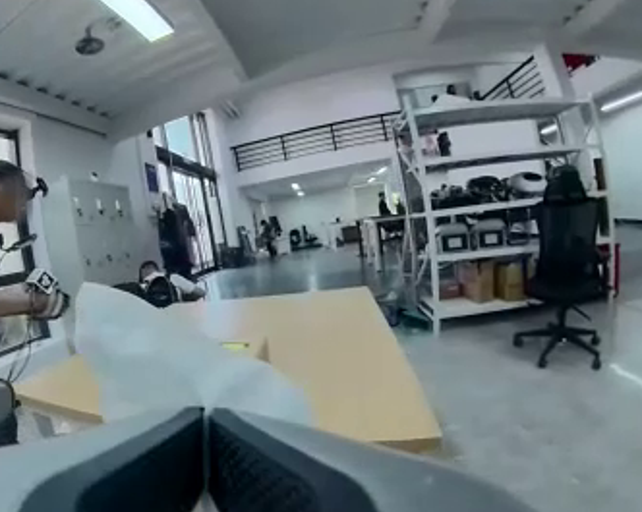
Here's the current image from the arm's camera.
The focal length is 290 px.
Prompt: The point at (72,244) is how far from the camera? Measure in meters.
Response: Roughly 1.74 metres

Prompt: Tell me if the point at (254,56) is nearer to the camera than 2 metres. (Y/N)
Response: N

Prompt: The point at (281,170) from the point at (254,56), distance? Measure in meters.
Response: Roughly 2.36 metres

Prompt: Which one is deeper in the image, the point at (281,170) or the point at (418,422)?
Response: The point at (281,170)

Prompt: checking depth order, the point at (350,118) or the point at (463,279) nearer the camera?
Response: The point at (463,279)

Prompt: What distance separates the point at (463,254) from the camera? Measure in meters.
Response: Roughly 2.49 metres

Prompt: How far is the point at (350,118) away from the point at (463,254)? Measure in meters.
Response: Roughly 3.18 metres

